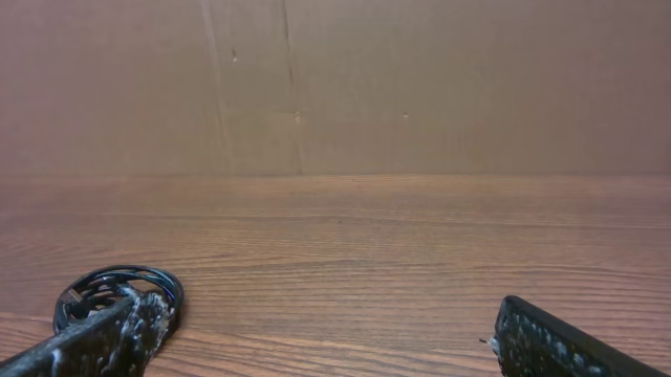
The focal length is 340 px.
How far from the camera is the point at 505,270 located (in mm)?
368

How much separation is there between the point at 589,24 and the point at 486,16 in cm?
14.3

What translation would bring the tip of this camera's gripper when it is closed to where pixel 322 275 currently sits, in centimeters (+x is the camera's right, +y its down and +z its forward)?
(-1.1, 6.6, 29.0)

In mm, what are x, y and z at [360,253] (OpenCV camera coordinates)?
(34, 82, 415)

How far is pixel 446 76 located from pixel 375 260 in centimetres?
32.7

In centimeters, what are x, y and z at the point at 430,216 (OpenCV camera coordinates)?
(13.9, 4.2, 48.0)

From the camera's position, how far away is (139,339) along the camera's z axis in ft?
0.285

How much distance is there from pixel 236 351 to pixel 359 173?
402 mm

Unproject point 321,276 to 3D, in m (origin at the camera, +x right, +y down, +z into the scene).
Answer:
(-0.012, 0.102, 0.383)

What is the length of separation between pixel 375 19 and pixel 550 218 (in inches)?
15.10

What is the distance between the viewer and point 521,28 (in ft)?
1.637

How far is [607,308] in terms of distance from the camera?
31.1cm

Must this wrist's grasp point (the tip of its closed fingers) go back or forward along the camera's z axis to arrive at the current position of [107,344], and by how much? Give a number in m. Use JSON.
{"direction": "back", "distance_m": 0.020}

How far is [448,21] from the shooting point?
0.511 meters

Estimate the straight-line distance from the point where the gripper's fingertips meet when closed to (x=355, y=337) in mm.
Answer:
235

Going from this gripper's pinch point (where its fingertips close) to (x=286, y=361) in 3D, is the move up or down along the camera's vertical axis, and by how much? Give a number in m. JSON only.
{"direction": "down", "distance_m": 0.115}

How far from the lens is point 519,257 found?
1.266ft

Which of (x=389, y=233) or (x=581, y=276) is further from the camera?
(x=389, y=233)

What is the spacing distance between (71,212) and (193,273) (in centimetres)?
34.0

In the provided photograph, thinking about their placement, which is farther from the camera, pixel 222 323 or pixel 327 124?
pixel 327 124

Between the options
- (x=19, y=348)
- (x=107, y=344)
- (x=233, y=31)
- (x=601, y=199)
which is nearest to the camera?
(x=107, y=344)

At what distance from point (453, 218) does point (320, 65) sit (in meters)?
0.325

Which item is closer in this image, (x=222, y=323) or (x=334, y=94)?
(x=222, y=323)

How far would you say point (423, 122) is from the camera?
0.580 meters

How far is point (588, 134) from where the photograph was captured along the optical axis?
54.6 cm

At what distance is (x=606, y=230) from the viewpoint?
1.369 ft

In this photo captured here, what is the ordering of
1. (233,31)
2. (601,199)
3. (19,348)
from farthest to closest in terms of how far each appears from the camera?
1. (233,31)
2. (601,199)
3. (19,348)
